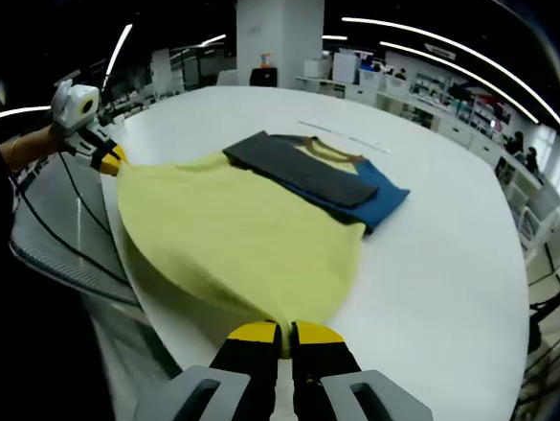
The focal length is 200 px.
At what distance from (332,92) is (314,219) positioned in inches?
146.27

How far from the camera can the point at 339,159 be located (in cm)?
38.4

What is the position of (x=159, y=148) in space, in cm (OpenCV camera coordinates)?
(-33.8, -18.2, 48.3)

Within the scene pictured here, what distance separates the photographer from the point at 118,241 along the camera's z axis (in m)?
0.24

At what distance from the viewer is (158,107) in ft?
3.62

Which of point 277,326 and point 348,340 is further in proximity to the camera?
point 348,340

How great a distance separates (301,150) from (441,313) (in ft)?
1.20

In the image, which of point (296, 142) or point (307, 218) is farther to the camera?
point (296, 142)

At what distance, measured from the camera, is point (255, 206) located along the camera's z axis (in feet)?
0.86

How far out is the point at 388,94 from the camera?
181.4 centimetres

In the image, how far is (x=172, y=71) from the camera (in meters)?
3.94

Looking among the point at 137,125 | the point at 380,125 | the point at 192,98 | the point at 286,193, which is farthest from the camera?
the point at 192,98

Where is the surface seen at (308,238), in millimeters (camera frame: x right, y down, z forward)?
(32, 31, 224)

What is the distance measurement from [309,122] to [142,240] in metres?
0.58

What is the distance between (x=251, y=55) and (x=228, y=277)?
3476 millimetres

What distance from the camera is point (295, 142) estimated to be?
1.428ft

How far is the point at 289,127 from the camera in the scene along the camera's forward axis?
0.55 meters

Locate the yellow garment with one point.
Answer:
[232, 239]

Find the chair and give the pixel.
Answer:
(57, 214)
